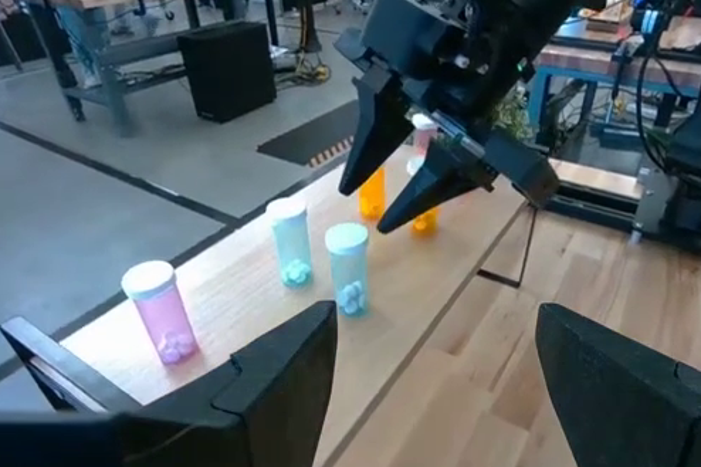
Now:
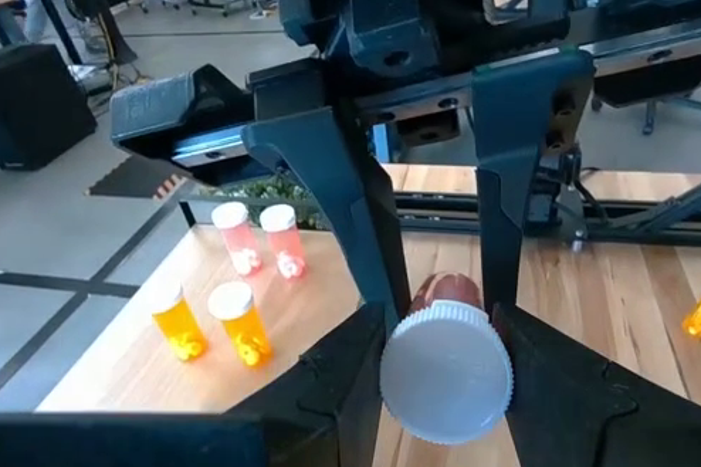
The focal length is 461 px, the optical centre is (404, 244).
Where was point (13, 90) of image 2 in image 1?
[226, 54]
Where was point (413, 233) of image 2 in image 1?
[552, 213]
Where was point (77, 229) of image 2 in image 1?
[240, 176]
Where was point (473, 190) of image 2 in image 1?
[618, 190]
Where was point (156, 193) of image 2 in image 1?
[309, 163]
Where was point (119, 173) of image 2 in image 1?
[283, 140]
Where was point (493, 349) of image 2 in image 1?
moved
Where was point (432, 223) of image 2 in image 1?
[574, 208]
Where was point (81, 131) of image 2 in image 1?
[263, 99]
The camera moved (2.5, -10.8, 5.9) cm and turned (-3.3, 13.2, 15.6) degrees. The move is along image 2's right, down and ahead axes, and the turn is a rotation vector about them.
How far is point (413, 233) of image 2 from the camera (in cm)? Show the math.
Same point in image 1: (552, 213)
Lens distortion: small
Corrected for the turn = (552, 213) rotated by (3.3, -13.2, -15.6) degrees = (426, 165)
Shift in y = 165 - 233 = -68 px
Pixels from centre = 165 - 244 = -79 px
Depth = (focal length · move down - pixels from centre · move ahead) / shift = (461 · (-10.8) - (-79) · 5.9) / (-68) = (-4978.8 - (-466.1)) / (-68) = -4512.7 / (-68) = 66.4 cm
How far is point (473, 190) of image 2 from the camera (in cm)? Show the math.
Same point in image 1: (618, 190)
Lens distortion: small
Corrected for the turn = (618, 190) rotated by (3.3, -13.2, -15.6) degrees = (478, 129)
Shift in y = 129 - 190 = -61 px
Pixels from centre = 129 - 244 = -115 px
Depth = (focal length · move down - pixels from centre · move ahead) / shift = (461 · (-10.8) - (-115) · 5.9) / (-61) = (-4978.8 - (-678.5)) / (-61) = -4300.3 / (-61) = 70.5 cm
